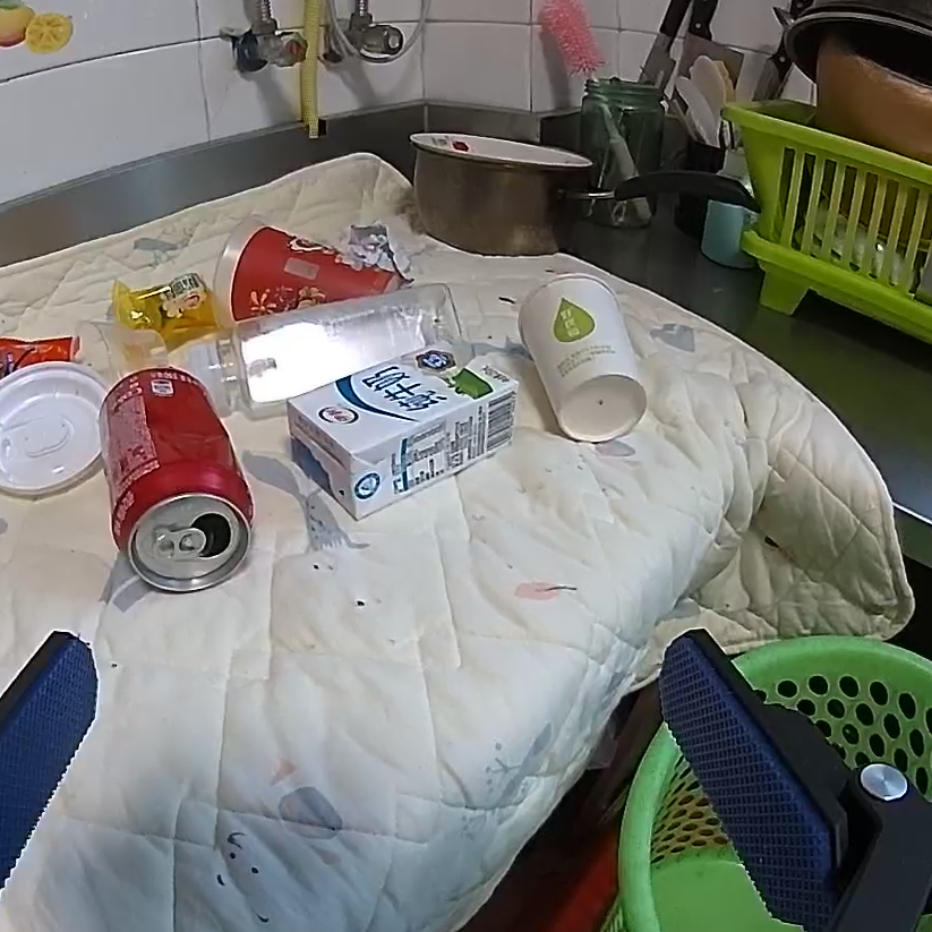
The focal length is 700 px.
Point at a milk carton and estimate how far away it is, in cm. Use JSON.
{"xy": [388, 430], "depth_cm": 33.3}
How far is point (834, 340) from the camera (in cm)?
51.5
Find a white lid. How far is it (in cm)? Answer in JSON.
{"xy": [36, 425], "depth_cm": 39.5}
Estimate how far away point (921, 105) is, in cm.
36.5
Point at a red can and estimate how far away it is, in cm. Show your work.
Location: (181, 507)
Opposite edges: (109, 486), (242, 471)
Span in pixels = sqrt((242 - 109)^2 + (486 - 471)^2) = 134 px
True span ≈ 5.9 cm
Depth = focal length * true span / span in pixels = 700 * 5.9 / 134 = 30.8 cm
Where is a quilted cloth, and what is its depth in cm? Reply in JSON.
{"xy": [326, 747], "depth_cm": 24.1}
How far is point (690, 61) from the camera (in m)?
0.744
